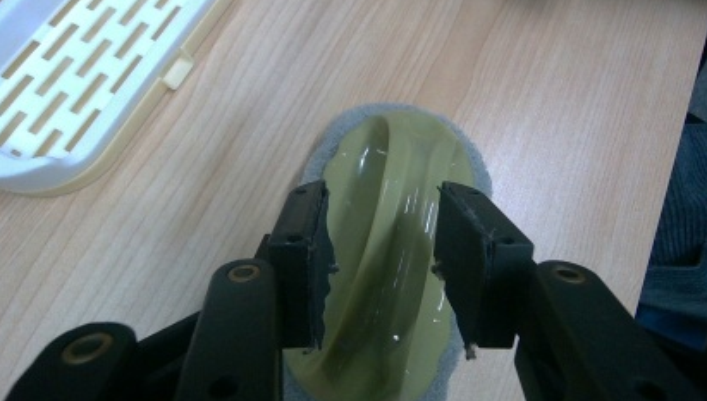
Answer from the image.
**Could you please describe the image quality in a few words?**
Slightly soft and grainy

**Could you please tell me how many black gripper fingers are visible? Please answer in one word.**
Two

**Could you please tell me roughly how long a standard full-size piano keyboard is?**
About 1.2 metres

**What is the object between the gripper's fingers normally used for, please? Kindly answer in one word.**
Cleaning

**How far is the olive-green scrubber at (x=389, y=253) from me, looking through this camera? A rough figure will do. Tell me briefly.**
Roughly 127 mm from the viewpoint.

